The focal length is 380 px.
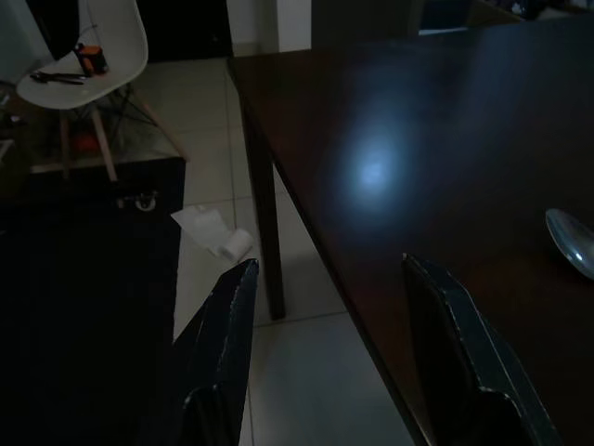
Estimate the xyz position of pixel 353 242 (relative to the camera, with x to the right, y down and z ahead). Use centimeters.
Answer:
(4.2, 1.5, 33.9)

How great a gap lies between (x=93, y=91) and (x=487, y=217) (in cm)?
114.1

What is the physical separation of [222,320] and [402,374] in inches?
8.23

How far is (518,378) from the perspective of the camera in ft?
0.222

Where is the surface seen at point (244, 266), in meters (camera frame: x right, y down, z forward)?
(-0.016, 0.011, 0.101)

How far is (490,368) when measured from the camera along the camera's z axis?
0.069m

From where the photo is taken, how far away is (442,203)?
365 mm

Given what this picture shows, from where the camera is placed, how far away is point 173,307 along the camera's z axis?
0.949 metres

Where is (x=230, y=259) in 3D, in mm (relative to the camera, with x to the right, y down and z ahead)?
(-206, 96, 1051)

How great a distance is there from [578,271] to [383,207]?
0.529 ft

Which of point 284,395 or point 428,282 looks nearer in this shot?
point 428,282

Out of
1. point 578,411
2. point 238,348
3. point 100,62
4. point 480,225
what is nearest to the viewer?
point 238,348

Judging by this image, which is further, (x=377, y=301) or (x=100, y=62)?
(x=100, y=62)

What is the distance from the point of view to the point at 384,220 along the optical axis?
353 millimetres

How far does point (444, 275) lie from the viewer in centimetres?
9.2

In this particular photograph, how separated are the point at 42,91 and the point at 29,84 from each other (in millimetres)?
74

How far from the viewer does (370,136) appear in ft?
1.453

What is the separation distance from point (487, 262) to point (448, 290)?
0.845 ft

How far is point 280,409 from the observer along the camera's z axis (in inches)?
30.92

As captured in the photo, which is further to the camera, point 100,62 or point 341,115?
point 100,62

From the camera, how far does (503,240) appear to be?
330mm

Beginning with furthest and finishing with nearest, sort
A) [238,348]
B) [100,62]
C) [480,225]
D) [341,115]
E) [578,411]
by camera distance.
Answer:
[100,62]
[341,115]
[480,225]
[578,411]
[238,348]

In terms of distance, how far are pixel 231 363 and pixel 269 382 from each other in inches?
31.79
